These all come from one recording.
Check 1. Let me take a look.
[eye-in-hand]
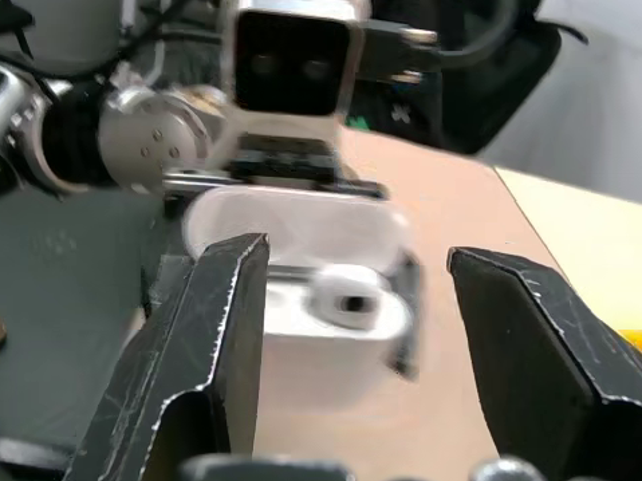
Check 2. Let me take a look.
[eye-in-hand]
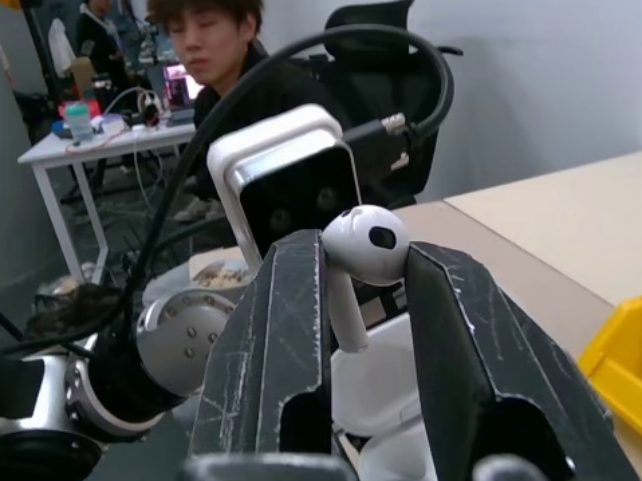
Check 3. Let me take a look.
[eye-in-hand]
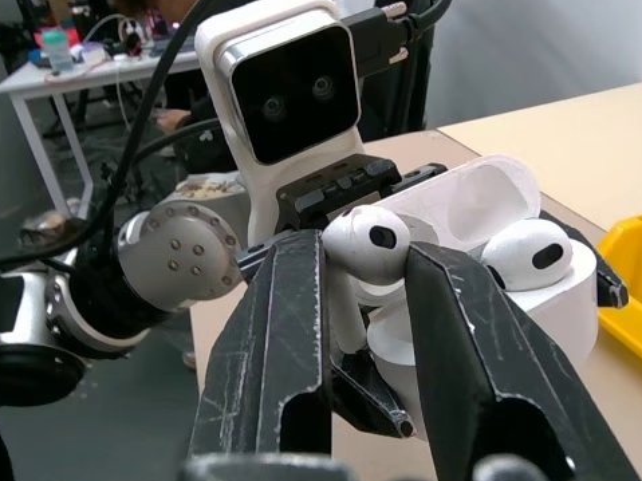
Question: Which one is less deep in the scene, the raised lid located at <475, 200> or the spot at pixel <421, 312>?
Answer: The spot at pixel <421, 312>.

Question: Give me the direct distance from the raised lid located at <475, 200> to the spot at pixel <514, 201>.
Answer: 0.9 cm or so.

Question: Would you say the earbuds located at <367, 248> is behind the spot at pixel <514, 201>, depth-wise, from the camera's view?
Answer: No

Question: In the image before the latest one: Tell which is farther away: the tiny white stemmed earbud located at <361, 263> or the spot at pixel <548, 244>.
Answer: The spot at pixel <548, 244> is the farther one.

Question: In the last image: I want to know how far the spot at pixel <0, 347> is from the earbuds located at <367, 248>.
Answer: It comes to 26.0 cm.

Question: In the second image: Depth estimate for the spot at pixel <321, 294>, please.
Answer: The spot at pixel <321, 294> sits about 7.4 cm away.

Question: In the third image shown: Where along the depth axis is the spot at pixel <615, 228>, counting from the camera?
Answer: The depth is 35.4 cm.

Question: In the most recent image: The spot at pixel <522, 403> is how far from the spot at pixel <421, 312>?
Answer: Roughly 2.8 cm in a straight line.

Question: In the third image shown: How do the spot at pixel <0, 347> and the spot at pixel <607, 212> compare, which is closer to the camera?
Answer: The spot at pixel <0, 347> is nearer.

